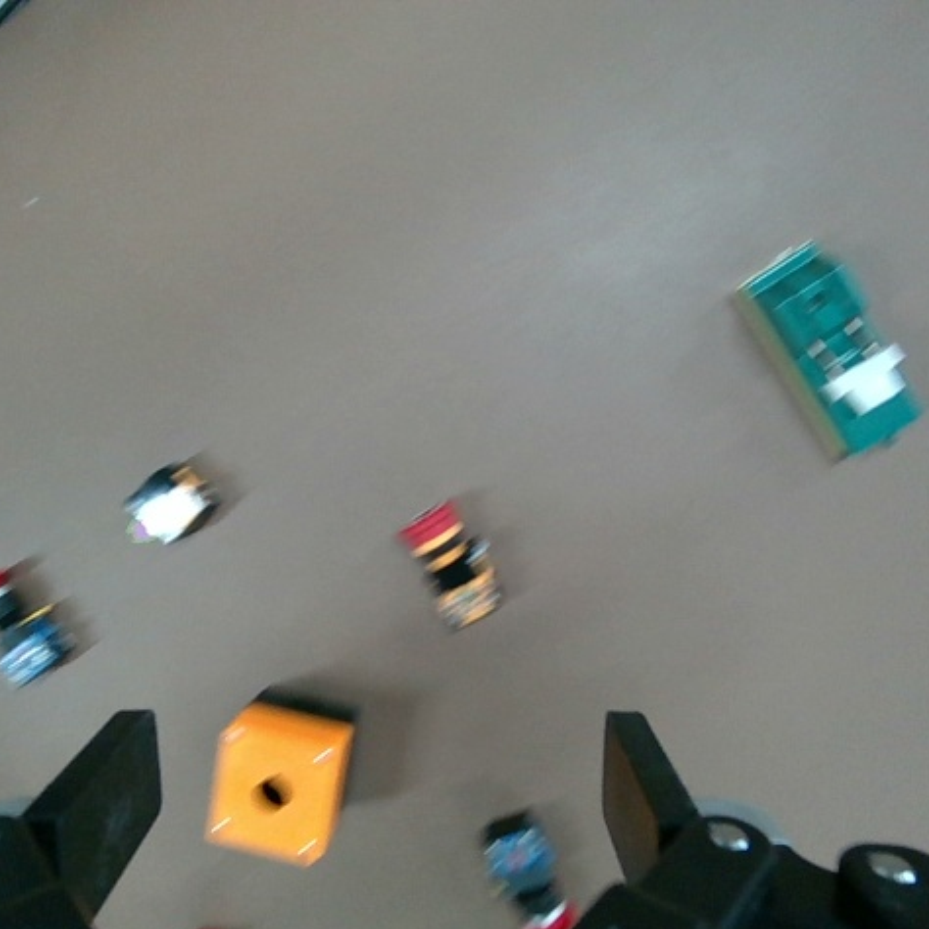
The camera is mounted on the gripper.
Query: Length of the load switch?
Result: 12cm
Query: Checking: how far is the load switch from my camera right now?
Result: 43cm
